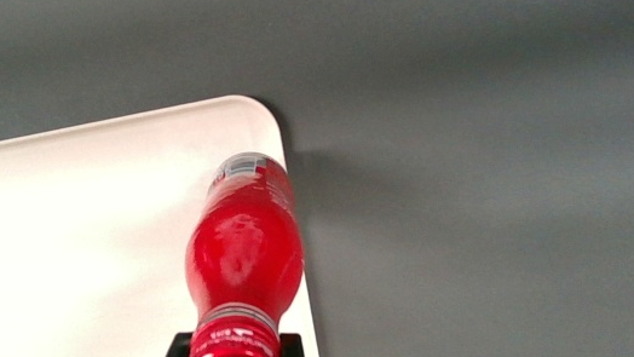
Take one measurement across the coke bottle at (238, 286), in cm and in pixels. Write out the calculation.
Real size ≈ 4.1 cm
Edge pixels: (188, 286), (298, 286)
Apparent size = 298 − 188 = 110 px
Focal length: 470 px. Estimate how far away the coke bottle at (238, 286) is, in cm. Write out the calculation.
Depth = focal length × real size ÷ apparent size = 470 × 4.1 ÷ 110 = 17.5 cm
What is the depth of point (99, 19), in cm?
35.2
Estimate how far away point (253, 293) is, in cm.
15.2
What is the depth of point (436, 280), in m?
0.359
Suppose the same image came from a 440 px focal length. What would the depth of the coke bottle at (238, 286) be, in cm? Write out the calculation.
Depth = focal length × real size ÷ apparent size = 440 × 4.1 ÷ 110 = 16.4 cm
